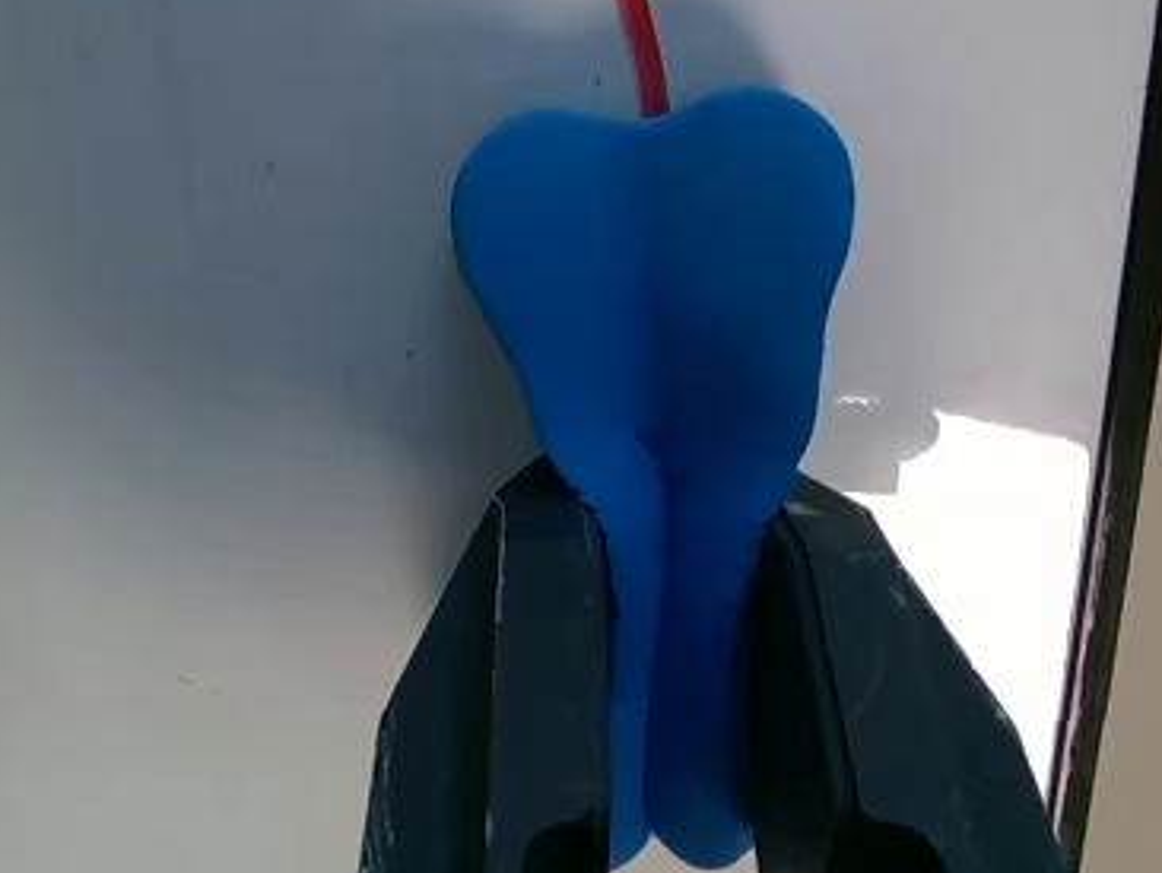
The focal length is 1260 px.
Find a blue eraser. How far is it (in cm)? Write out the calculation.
Pixel: (652, 265)
Endpoints: (654, 119), (654, 833)
Span in the image = 833 - 119 = 714 px
Physical span ≈ 6.4 cm
Distance from the camera = focal length * physical span / span in the image = 1260 * 6.4 / 714 = 11.3 cm
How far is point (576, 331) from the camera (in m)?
0.106
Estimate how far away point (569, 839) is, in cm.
7.9
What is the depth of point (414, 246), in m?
0.140
